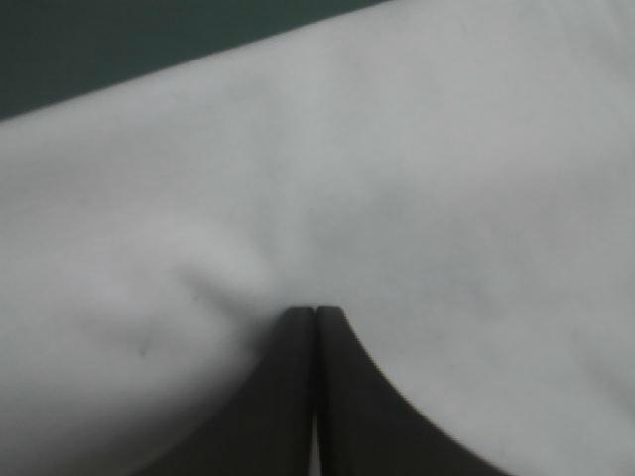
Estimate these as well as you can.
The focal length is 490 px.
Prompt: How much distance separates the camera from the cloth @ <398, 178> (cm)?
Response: roughly 14.6 centimeters

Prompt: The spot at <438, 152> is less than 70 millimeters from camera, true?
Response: no

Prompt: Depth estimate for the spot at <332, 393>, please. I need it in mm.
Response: roughly 80 millimeters

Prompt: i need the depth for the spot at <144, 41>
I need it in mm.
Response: roughly 119 millimeters

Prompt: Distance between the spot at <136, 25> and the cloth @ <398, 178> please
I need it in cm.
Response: roughly 8.1 centimeters

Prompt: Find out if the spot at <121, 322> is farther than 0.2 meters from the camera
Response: no

